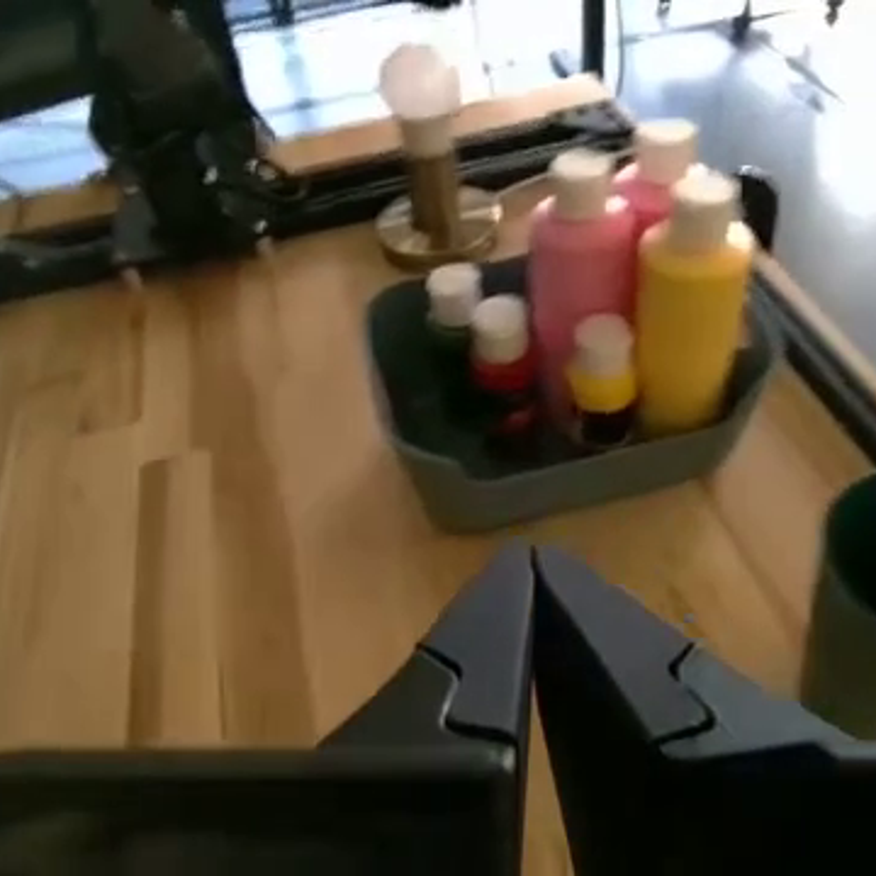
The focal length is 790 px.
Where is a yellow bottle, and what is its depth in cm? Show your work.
Pixel: (697, 246)
Edges: (639, 301), (743, 308)
Span in the image = √((743 − 639)² + (308 − 301)²) = 104 px
Actual span ≈ 4.7 cm
Depth = focal length × actual span / span in the image = 790 × 4.7 / 104 = 35.7 cm
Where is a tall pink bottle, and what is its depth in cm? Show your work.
Pixel: (582, 220)
Edges: (529, 285), (633, 285)
Span in the image = 633 − 529 = 104 px
Actual span ≈ 5.1 cm
Depth = focal length × actual span / span in the image = 790 × 5.1 / 104 = 38.7 cm
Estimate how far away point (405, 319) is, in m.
0.449
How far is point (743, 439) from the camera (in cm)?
45.5
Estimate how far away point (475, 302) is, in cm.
41.6
